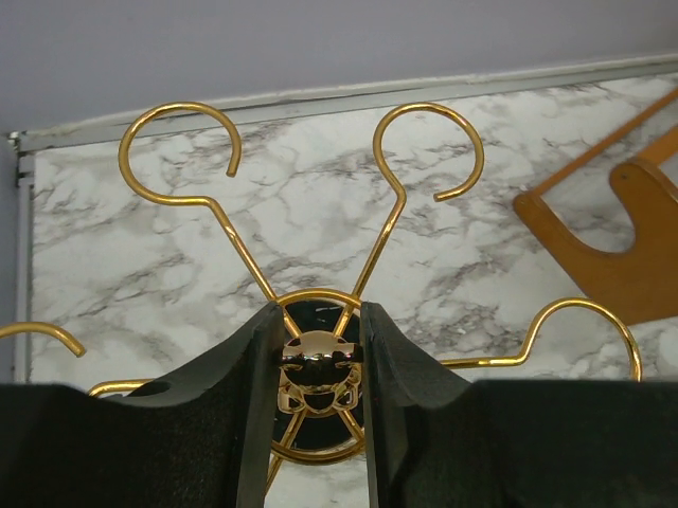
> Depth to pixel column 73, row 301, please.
Approximately 17.8 in
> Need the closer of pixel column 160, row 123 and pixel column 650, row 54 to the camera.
Pixel column 160, row 123
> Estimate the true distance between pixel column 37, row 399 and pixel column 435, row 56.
Approximately 23.5 in
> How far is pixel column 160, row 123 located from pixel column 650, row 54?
Approximately 27.6 in
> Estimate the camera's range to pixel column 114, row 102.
Approximately 20.1 in
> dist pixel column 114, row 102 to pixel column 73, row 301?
Approximately 9.8 in
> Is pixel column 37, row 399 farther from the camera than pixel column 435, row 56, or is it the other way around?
Pixel column 435, row 56
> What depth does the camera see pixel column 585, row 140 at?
Approximately 21.9 in
